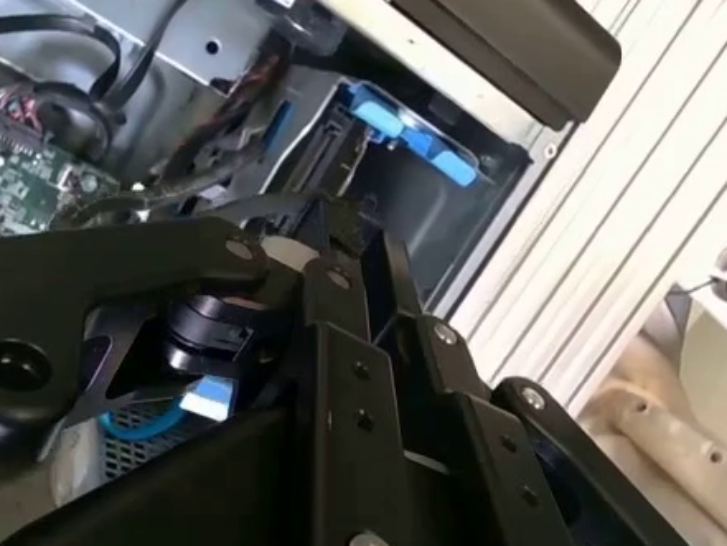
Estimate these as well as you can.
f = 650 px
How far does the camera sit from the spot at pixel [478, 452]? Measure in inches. In this image, the depth of the spot at pixel [478, 452] is roughly 3.5in.
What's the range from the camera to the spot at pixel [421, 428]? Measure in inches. Seen from the camera, the spot at pixel [421, 428] lies at a depth of 4.1in.
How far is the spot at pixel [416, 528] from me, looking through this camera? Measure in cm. In camera coordinates, the spot at pixel [416, 528] has a depth of 7.1cm.
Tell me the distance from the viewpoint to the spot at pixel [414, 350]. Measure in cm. From the viewpoint of this photo, the spot at pixel [414, 350] is 11.7cm away.
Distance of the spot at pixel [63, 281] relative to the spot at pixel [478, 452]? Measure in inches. Measured in 3D, the distance from the spot at pixel [478, 452] to the spot at pixel [63, 281] is 2.3in.
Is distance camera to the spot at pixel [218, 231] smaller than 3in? No
